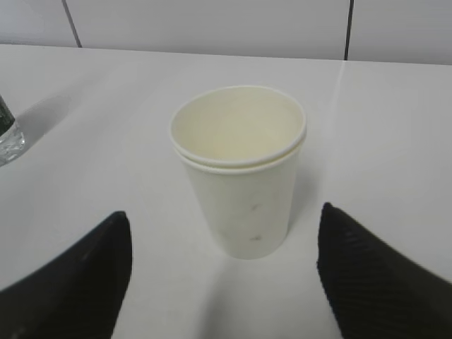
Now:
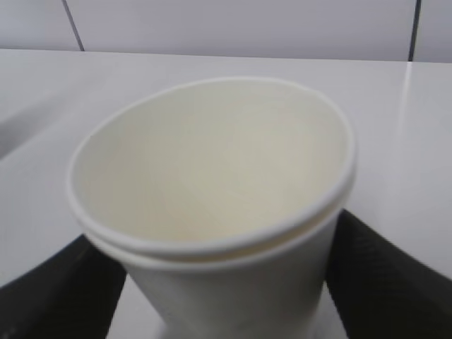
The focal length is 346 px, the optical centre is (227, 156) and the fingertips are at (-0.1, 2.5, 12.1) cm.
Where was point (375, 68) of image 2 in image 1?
[319, 65]
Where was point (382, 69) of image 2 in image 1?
[324, 65]
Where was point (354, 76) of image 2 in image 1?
[305, 71]
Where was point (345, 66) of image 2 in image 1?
[298, 62]
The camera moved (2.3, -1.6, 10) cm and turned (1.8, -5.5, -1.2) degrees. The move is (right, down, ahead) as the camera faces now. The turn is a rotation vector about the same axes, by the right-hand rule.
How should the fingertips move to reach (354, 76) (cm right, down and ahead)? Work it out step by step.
Same point in image 1: (305, 71)
Lens distortion: small
Corrected for the turn = (305, 71) rotated by (-1.8, 5.5, 1.2) degrees = (342, 82)
Disparity in x = 342 - 354 = -12 px
Pixels from centre = 342 - 227 = 115 px
Depth = (focal length × move right - pixels from centre × move ahead) / disparity = (346 × 2.3 - 115 × 10) / (-12) = (795.8 - 1150) / (-12) = -354.2 / (-12) = 29.5 cm
Right of the camera = (x - centre x) × depth / focal length = (354 - 227) × 29.5 / 346 = 10.8 cm
Down from the camera = (y - centre y) × depth / focal length = (76 - 156) × 29.5 / 346 = -6.8 cm
From the fingertips = (right, down, depth) - fingertips = (10.8, -6.8, 29.5) - (-0.1, 2.5, 12.1) = (10.9, -9.3, 17.4) cm
Between the fingers? no
